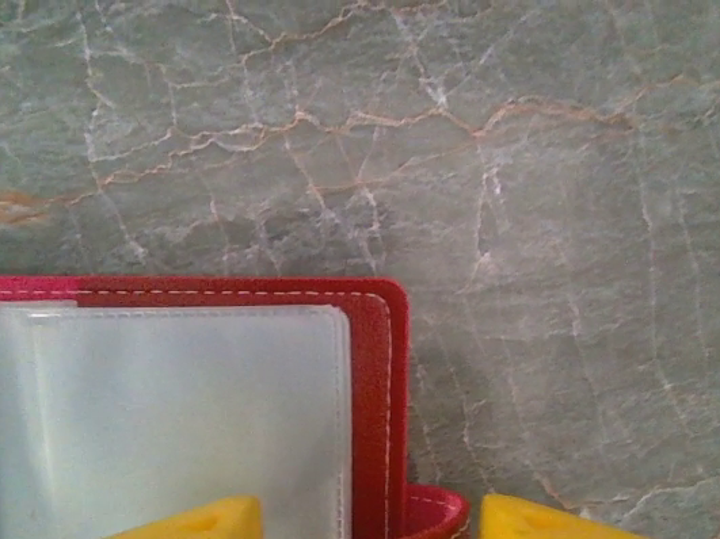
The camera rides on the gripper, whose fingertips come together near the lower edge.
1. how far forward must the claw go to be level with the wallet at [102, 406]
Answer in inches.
Something like 0.5 inches.
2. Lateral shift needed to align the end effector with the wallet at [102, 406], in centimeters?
From here, 5.0 centimeters left.
